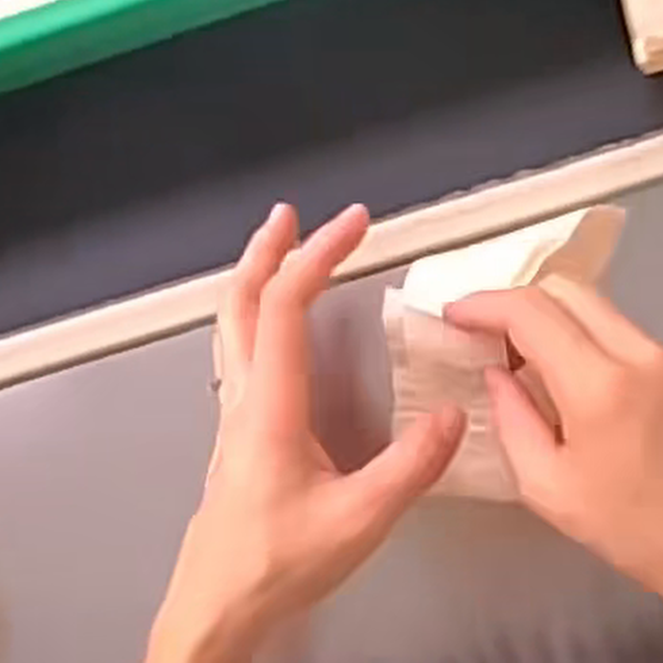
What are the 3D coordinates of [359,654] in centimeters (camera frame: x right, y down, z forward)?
(1.6, 18.3, 58.8)

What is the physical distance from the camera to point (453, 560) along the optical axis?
57.1 cm

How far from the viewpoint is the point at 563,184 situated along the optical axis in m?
0.49

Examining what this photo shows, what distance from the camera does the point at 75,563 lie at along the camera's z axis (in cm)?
80.0

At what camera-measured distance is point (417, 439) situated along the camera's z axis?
16.00 inches

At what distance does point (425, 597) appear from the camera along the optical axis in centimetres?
57.4

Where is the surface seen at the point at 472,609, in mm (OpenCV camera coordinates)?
(78, 153, 569)

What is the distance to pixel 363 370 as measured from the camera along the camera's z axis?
0.58m

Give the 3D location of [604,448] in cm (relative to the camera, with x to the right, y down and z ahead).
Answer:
(9.6, 4.1, 36.8)

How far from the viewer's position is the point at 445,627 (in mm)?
571

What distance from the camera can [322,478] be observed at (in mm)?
394

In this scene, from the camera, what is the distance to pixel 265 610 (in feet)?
1.23

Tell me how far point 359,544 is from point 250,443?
0.184 ft

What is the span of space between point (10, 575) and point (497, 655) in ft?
1.27
